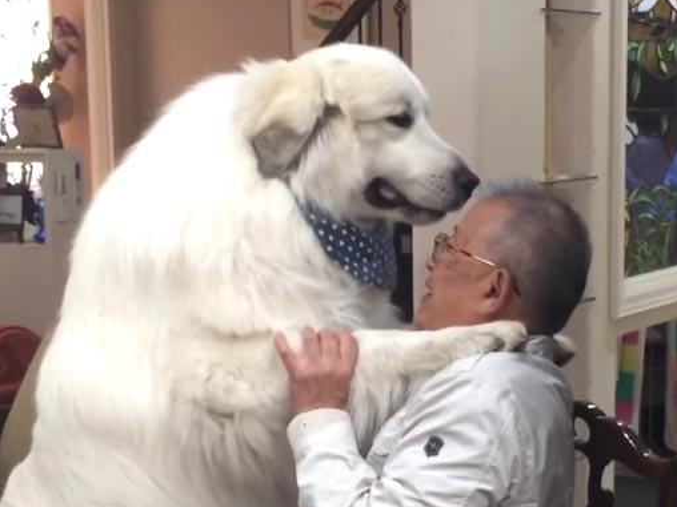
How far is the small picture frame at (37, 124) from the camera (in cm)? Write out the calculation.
Edge pixels: (14, 126), (59, 126)
Real span ≈ 15.5 cm
Span in the image = 59 - 14 = 45 px
Focal length ≈ 1320 px
Depth = focal length · real span / span in the image = 1320 · 15.5 / 45 = 454.7 cm
